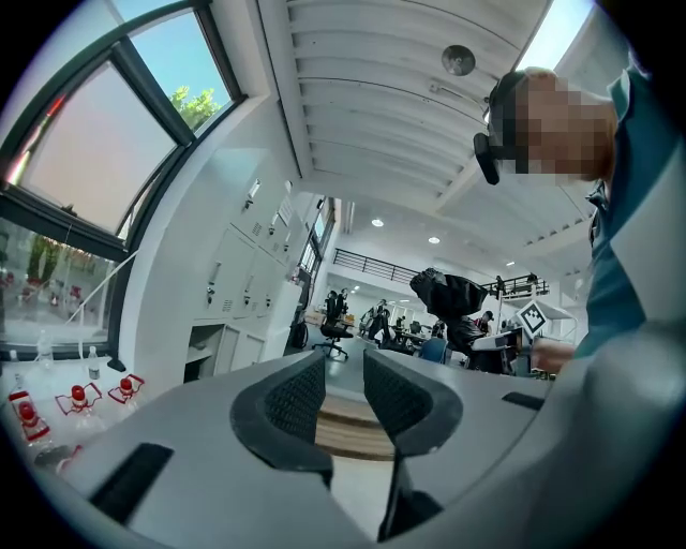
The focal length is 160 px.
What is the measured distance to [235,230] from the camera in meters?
0.719

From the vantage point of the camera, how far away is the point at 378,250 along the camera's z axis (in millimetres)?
4699

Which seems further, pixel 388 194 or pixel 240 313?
pixel 388 194

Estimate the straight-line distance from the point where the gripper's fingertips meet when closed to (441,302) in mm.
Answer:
306

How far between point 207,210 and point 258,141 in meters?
0.997

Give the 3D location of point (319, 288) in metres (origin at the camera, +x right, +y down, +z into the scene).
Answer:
(-0.727, 0.483, 4.643)

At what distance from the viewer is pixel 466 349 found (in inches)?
10.93

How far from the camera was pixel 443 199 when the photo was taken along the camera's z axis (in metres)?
1.909

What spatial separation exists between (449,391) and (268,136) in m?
1.951

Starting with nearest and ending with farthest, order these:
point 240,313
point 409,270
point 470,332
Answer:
1. point 470,332
2. point 240,313
3. point 409,270

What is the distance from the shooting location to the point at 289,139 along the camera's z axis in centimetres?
155.0

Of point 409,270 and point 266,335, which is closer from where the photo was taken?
point 266,335

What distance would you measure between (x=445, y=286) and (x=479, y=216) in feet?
8.910

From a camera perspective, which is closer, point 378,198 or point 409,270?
point 378,198

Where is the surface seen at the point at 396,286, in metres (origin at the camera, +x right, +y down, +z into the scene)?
(1.489, 0.420, 4.563)

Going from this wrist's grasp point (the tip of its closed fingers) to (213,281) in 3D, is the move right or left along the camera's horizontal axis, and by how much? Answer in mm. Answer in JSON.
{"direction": "left", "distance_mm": 641}

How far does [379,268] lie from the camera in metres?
4.646

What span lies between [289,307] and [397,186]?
224.6 centimetres

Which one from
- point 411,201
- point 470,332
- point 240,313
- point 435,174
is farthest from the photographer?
point 411,201

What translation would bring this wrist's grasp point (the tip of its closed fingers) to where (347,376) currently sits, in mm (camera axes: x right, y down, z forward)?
(40, 1669, 2275)

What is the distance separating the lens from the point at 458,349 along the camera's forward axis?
0.965 ft

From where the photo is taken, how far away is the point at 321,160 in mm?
2021

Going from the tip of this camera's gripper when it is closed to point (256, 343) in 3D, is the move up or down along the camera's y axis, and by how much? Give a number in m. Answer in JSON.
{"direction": "down", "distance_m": 0.355}

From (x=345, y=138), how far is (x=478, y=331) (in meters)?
2.189

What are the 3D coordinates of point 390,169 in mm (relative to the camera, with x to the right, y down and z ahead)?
(608, -1366, 1894)

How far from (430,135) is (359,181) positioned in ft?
3.818

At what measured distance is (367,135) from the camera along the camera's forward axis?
149.8 centimetres
